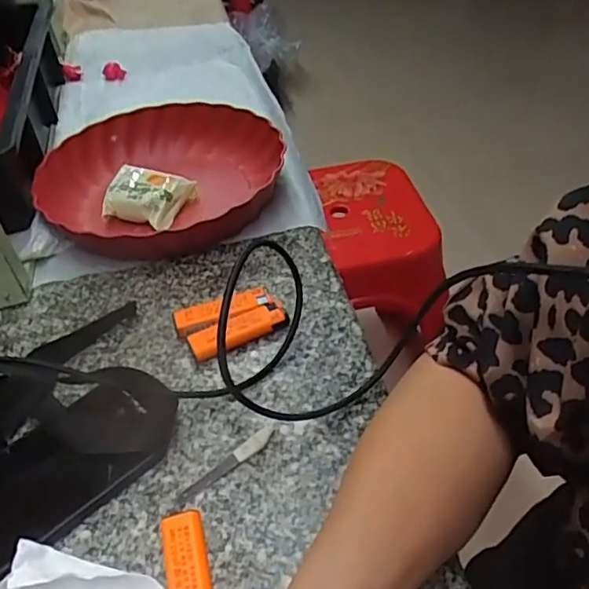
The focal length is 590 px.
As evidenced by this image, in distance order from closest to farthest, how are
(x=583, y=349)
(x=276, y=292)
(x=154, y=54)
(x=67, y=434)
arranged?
(x=583, y=349) → (x=67, y=434) → (x=276, y=292) → (x=154, y=54)

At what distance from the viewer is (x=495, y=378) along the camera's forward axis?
31.3cm

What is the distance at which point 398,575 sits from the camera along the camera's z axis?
27.0cm

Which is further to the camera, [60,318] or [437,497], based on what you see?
[60,318]

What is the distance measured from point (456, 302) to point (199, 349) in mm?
195

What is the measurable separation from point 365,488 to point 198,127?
20.39 inches

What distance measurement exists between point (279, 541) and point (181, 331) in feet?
0.62

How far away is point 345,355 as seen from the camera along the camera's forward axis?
1.464 ft

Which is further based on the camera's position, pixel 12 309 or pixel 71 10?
pixel 71 10

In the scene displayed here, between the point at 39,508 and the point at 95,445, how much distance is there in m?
0.10

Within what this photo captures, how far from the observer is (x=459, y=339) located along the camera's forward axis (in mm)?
352

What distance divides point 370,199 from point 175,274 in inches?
22.23

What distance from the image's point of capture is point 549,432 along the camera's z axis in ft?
0.90

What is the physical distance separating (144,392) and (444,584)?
225mm

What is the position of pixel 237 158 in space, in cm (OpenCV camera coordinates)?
(-6.5, -15.5, 66.6)

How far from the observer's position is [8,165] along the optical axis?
537mm

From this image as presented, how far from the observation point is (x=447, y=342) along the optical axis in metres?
0.37

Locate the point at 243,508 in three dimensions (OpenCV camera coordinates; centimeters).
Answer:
(-3.2, 13.2, 36.2)

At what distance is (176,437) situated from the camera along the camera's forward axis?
40.4cm

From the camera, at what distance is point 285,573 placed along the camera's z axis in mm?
331

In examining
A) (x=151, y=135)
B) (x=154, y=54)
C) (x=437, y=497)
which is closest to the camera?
(x=437, y=497)

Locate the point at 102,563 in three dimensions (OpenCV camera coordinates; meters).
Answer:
(-0.113, 0.158, 0.343)

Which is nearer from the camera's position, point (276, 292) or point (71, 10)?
point (276, 292)
